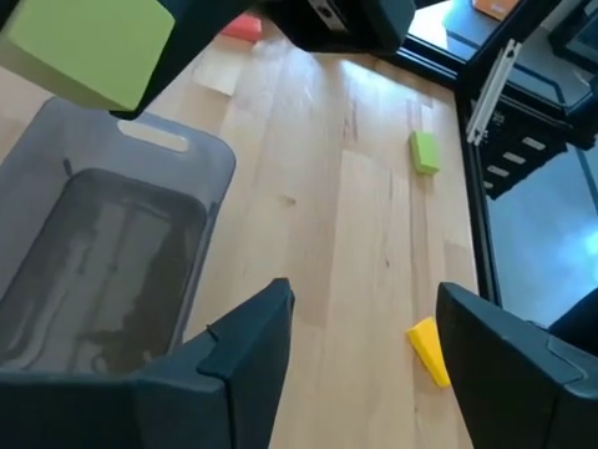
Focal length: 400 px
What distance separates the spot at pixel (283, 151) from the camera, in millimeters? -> Close to 477 millimeters.
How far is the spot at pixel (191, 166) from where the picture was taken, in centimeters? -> 37.1 centimeters, roughly.
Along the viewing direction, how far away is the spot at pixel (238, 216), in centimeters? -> Roughly 41.0 centimeters from the viewpoint.
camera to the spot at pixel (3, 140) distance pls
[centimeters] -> The spot at pixel (3, 140) sits about 36.3 centimeters away.
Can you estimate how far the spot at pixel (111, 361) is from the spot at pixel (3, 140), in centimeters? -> They're about 21.7 centimeters apart.
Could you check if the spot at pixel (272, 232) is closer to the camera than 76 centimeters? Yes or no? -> yes
